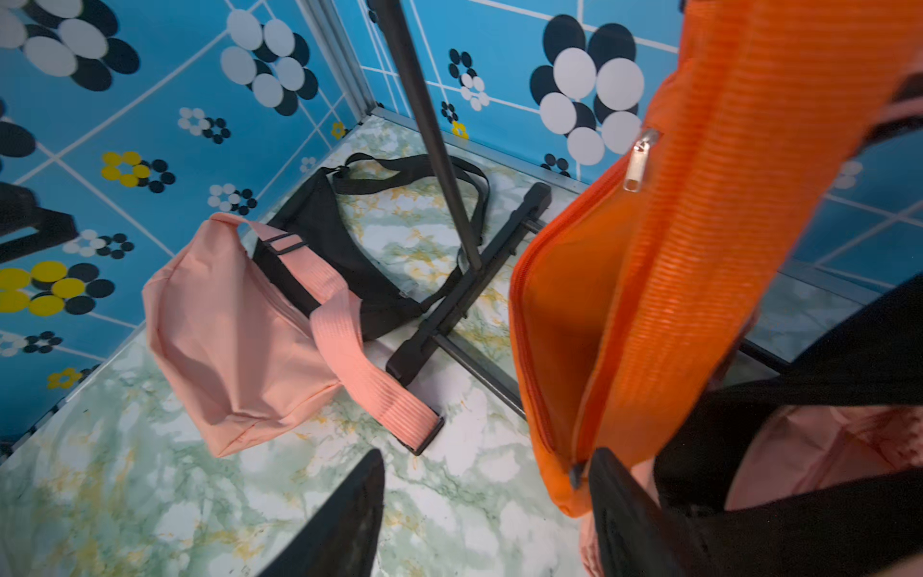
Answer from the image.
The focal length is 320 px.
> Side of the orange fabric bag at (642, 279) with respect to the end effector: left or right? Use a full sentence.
Compared with the jaws, the orange fabric bag at (642, 279) is off to the right.
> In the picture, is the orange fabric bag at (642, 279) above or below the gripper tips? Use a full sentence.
In the picture, the orange fabric bag at (642, 279) is above the gripper tips.
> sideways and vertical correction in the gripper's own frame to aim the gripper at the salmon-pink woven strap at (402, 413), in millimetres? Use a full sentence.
Aligning the claw with the salmon-pink woven strap at (402, 413) in the gripper's own frame takes 76 mm left and 154 mm down.
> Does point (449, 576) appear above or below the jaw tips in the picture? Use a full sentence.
Point (449, 576) appears below the jaw tips in the picture.
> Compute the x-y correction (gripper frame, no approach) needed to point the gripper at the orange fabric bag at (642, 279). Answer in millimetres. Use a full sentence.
The alignment correction needed for the orange fabric bag at (642, 279) in the end effector's frame is 44 mm right and 49 mm up.
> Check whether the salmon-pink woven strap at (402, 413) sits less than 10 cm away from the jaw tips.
No
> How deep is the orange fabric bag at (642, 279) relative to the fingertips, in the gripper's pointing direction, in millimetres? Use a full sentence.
Along the tool axis, the orange fabric bag at (642, 279) sits beyond the tool tip by 17 mm.
